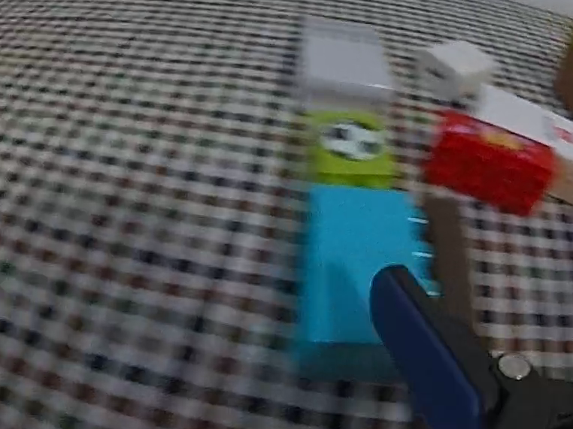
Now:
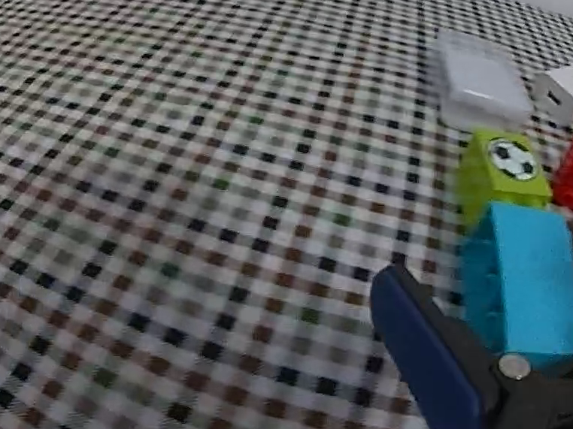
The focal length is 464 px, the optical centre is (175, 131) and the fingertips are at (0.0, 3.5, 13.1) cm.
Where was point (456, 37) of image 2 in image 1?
[326, 24]
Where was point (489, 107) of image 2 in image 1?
[348, 90]
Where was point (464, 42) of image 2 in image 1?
[330, 28]
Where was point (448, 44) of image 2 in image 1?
[313, 32]
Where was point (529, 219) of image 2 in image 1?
[365, 201]
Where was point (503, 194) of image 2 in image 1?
[334, 177]
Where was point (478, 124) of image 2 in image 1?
[336, 108]
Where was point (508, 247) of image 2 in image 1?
[331, 233]
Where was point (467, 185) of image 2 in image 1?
[310, 171]
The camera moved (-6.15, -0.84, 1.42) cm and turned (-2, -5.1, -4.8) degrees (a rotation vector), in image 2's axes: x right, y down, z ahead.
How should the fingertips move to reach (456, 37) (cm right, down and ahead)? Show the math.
Same point in image 1: (326, 24)
Lens distortion: too large to triangulate
Estimated depth ≈ 27.6 cm
Right of the camera ≈ 19.7 cm
Down from the camera ≈ -6.6 cm
Offset = (right, down, depth) - fingertips = (19.7, -6.6, 27.6) - (0.0, 3.5, 13.1) = (19.7, -10.1, 14.5) cm
Would the fingertips close on that exact spot? no
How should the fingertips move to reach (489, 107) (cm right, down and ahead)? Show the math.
Same point in image 1: (348, 90)
Lens distortion: too large to triangulate
Estimated depth ≈ 22.4 cm
Right of the camera ≈ 18.3 cm
Down from the camera ≈ -1.4 cm
Offset = (right, down, depth) - fingertips = (18.3, -1.4, 22.4) - (0.0, 3.5, 13.1) = (18.3, -4.9, 9.3) cm
Would the fingertips close on that exact spot? no
